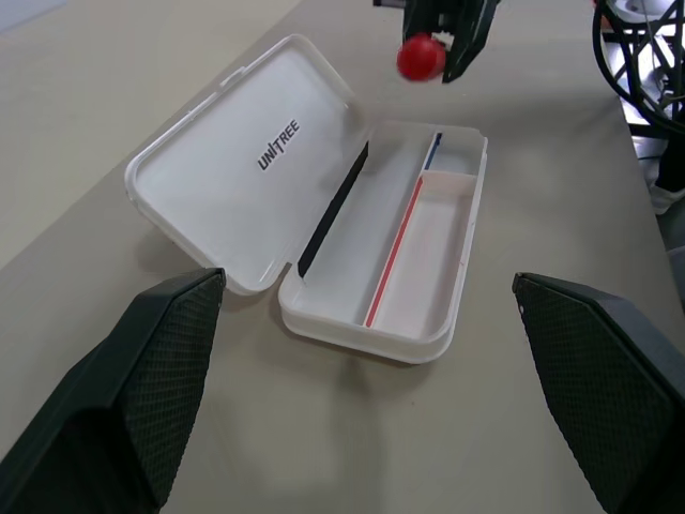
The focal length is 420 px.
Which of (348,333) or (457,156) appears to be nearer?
(348,333)

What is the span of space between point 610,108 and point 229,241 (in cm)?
34.1

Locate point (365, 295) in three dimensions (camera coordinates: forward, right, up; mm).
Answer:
(222, 12, -19)

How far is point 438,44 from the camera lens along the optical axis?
0.689 ft

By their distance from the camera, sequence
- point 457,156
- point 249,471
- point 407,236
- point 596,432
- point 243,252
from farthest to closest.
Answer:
point 457,156 > point 407,236 > point 243,252 > point 249,471 > point 596,432

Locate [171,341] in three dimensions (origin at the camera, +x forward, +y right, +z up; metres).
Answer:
(0.072, -0.029, -0.014)

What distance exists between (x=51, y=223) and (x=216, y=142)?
16.4 centimetres

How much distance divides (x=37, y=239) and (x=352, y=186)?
0.714 ft

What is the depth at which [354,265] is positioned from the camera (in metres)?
0.238

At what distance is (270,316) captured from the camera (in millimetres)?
220

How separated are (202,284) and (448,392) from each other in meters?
0.135

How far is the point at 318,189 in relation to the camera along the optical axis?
0.263 m

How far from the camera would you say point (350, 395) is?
0.615 ft

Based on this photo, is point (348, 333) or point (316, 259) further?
point (316, 259)

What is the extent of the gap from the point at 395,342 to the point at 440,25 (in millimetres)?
176

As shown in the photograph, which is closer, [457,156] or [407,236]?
[407,236]

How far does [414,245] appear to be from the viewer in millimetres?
246

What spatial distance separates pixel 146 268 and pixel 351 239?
0.409 feet

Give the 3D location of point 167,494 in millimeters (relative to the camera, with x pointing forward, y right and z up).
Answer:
(70, -29, -40)

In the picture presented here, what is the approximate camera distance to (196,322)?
84 mm

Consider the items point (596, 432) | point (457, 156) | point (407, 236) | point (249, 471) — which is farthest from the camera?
point (457, 156)

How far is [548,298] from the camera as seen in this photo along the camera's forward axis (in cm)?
8.8

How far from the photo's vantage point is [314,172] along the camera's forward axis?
26.6 centimetres
